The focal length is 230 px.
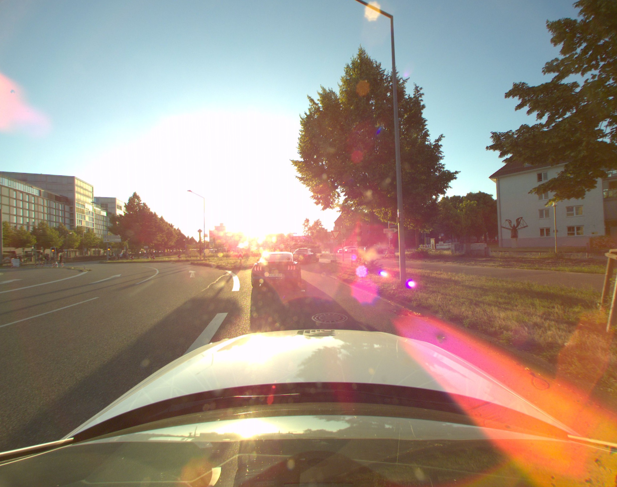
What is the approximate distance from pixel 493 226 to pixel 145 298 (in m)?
93.5

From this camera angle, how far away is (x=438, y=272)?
35.3 feet

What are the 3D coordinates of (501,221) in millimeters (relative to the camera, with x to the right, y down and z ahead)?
(30571, -3291, 37364)

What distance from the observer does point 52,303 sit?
270 inches

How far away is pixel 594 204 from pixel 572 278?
36.0 meters

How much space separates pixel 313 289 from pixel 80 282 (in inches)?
474

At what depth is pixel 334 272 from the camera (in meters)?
13.1

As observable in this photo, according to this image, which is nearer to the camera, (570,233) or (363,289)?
(363,289)

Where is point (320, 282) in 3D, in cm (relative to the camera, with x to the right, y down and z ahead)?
(35, 171, 996)

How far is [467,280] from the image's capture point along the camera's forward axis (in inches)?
333

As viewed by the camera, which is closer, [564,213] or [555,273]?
[555,273]

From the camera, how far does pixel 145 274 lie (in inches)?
593

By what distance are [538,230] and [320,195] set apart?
131 ft

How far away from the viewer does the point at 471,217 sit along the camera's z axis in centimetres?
6702

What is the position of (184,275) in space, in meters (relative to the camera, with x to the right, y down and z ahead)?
(-7.47, 1.94, 13.39)

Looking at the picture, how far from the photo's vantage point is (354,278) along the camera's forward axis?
32.5 feet

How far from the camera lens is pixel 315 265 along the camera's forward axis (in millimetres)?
19276

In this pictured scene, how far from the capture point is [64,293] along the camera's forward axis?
8.44 metres

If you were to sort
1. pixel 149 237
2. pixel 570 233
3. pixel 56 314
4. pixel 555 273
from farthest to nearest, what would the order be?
pixel 149 237 → pixel 570 233 → pixel 555 273 → pixel 56 314

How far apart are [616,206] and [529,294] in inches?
1618

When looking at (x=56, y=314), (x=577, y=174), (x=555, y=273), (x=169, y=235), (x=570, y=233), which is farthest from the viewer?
(x=169, y=235)

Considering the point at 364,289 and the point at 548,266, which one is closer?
the point at 364,289

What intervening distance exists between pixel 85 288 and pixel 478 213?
271ft
